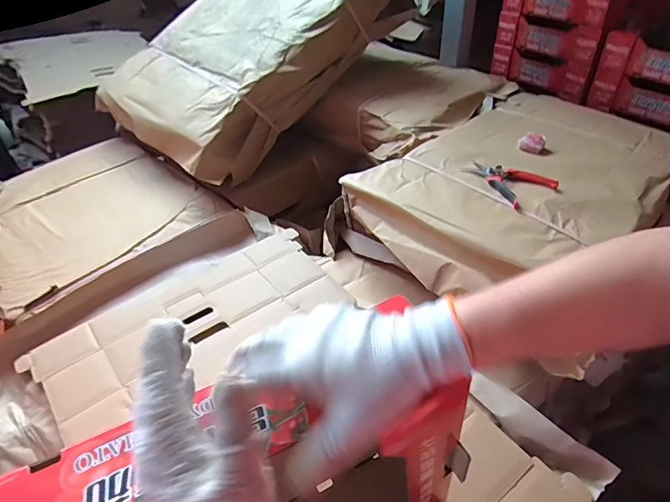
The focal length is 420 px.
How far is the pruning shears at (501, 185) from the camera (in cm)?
83.4
